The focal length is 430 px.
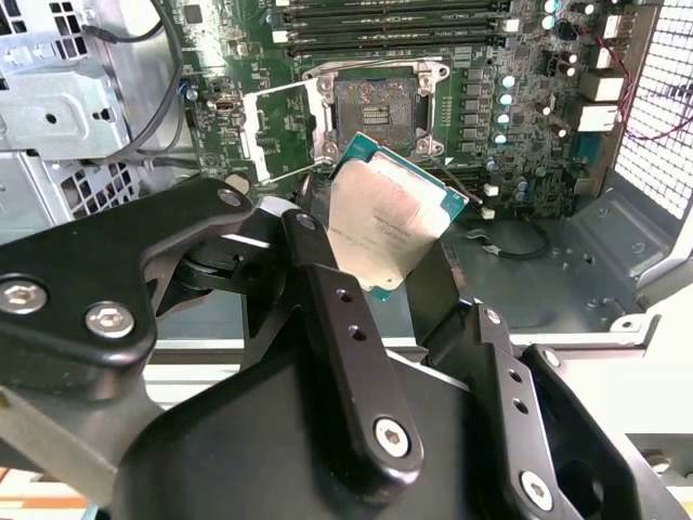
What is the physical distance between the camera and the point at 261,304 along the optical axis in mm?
111

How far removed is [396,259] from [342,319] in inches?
3.05

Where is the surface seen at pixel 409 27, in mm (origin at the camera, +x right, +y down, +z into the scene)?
(43, -153, 283)

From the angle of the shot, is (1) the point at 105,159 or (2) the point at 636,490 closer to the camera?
(2) the point at 636,490

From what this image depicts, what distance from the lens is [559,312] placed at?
261mm

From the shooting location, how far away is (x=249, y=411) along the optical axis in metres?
0.063

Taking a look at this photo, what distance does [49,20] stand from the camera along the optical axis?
10.61 inches

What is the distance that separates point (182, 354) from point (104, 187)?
15.9 centimetres

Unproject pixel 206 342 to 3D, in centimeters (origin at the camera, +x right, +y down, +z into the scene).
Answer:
(-7.8, 4.8, 24.3)

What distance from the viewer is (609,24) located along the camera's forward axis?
0.267 meters

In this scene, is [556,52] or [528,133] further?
[528,133]

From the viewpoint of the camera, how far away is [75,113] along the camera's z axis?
9.50 inches

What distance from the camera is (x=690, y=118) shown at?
22.5 centimetres

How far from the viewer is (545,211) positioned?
1.161ft

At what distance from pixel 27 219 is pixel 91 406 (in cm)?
28.5

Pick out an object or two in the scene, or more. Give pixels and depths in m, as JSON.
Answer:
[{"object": "cpu", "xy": [384, 222], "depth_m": 0.147}]

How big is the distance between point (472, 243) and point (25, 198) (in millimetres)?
316

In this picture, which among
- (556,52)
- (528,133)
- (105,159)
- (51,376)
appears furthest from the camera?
(528,133)
